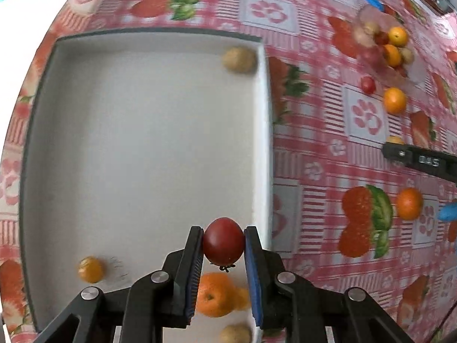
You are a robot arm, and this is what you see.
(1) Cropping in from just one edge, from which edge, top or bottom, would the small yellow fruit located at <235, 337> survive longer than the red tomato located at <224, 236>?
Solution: Top.
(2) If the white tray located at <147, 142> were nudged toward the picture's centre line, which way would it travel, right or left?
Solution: Right.
